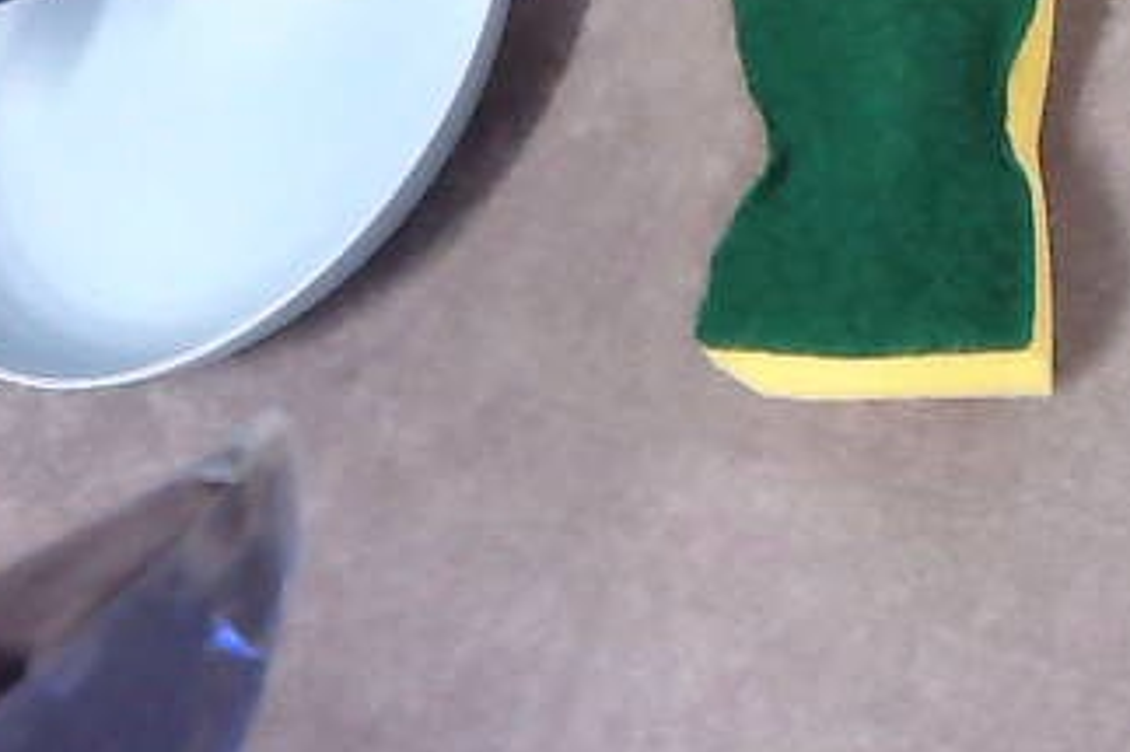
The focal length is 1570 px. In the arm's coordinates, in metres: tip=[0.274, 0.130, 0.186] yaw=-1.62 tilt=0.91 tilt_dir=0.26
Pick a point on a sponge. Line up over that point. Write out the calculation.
Sponge: at (886, 260)
Where the gripper would land: (1112, 742)
Error right in the picture ≈ -0.027 m
Error up in the picture ≈ 0.080 m
Picture right, in the arm's axes = (cos(yaw), sin(yaw)) = (cos(-1.62), sin(-1.62)) = (-0.049, -0.999)
Picture up, in the arm's axes = (-sin(yaw), cos(yaw)) = (0.999, -0.049)
Move = error right × picture right + error up × picture up = -0.027 × (-0.049, -0.999) + 0.080 × (0.999, -0.049) = (0.081, 0.023) m
New position = tip + move = (0.274, 0.130) + (0.081, 0.023) = (0.355, 0.153) m
Length of the move = √(0.081² + 0.023²) = 0.084 m
Lined up already (within 0.02 m)? 0.084 ≥ 0.02, so no
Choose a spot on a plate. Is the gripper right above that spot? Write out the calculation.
Plate: at (131, 162)
Where the gripper would land: (1112, 742)
Error right in the picture ≈ -0.244 m
Error up in the picture ≈ 0.154 m
Picture right, in the arm's axes = (cos(yaw), sin(yaw)) = (cos(-1.62), sin(-1.62)) = (-0.049, -0.999)
Picture up, in the arm's axes = (-sin(yaw), cos(yaw)) = (0.999, -0.049)
Move = error right × picture right + error up × picture up = -0.244 × (-0.049, -0.999) + 0.154 × (0.999, -0.049) = (0.166, 0.236) m
New position = tip + move = (0.274, 0.130) + (0.166, 0.236) = (0.440, 0.366) m
Length of the move = √(0.166² + 0.236²) = 0.289 m
Lined up (within 0.02 m)? 0.289 ≥ 0.02, so no
